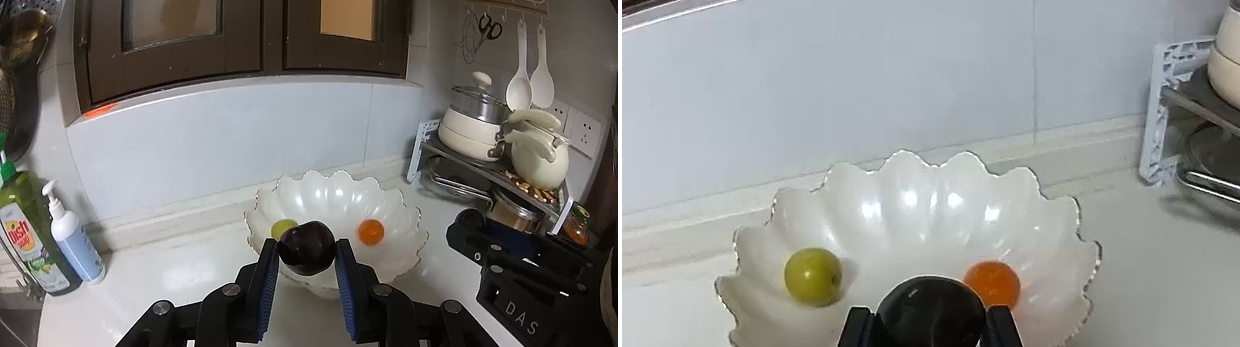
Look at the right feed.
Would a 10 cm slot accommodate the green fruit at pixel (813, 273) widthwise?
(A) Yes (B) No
A
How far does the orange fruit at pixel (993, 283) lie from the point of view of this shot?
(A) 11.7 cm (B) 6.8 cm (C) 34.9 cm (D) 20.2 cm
C
